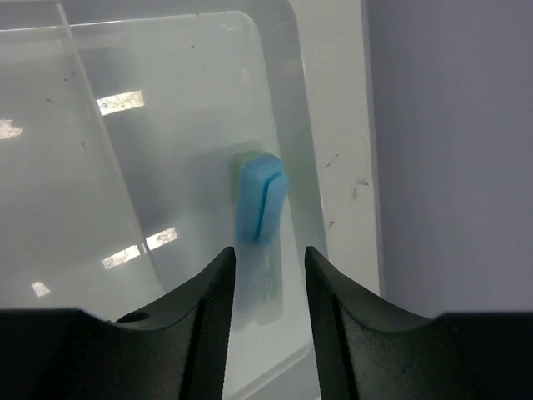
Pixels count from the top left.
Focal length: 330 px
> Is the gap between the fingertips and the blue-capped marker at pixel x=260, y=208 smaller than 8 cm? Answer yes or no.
yes
